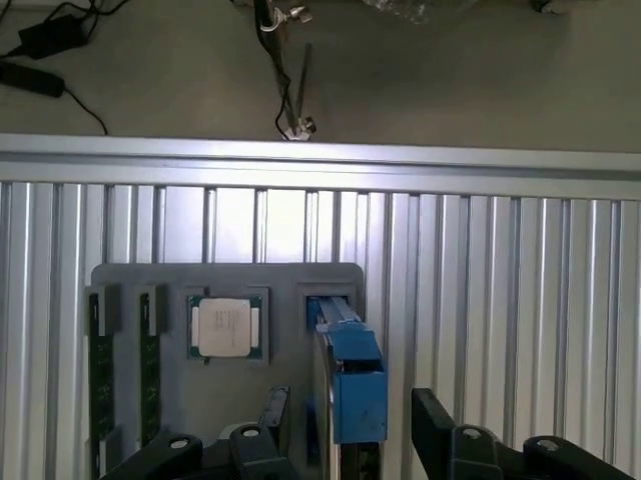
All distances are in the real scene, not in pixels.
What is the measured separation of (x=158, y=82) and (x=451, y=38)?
0.889 m

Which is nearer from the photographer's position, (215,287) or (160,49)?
(215,287)

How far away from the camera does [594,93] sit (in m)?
1.191

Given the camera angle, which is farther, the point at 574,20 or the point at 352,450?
the point at 574,20

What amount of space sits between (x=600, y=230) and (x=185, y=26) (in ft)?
4.043

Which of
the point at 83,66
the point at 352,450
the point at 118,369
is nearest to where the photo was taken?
the point at 352,450

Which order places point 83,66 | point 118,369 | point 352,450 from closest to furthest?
point 352,450
point 118,369
point 83,66

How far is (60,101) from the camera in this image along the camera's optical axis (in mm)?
1144

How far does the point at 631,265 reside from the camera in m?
0.309

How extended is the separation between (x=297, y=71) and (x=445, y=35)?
0.463 metres

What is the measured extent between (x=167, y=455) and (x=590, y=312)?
1.085 ft

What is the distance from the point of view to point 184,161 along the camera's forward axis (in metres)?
0.305

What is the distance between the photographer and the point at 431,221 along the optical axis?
0.306 metres

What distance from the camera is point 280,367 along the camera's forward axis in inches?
11.61

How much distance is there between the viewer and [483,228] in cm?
30.7

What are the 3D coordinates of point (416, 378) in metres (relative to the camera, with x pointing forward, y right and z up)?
(0.304, 0.075, -0.104)

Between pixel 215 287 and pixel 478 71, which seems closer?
pixel 215 287

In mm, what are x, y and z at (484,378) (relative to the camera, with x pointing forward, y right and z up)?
(304, 128, -104)

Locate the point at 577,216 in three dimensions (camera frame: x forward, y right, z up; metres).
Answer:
(0.308, 0.203, 0.022)

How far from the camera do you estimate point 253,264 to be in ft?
0.972

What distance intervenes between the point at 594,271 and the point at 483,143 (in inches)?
38.20

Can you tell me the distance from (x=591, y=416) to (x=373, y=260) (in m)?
0.211

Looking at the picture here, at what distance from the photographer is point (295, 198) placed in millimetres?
305
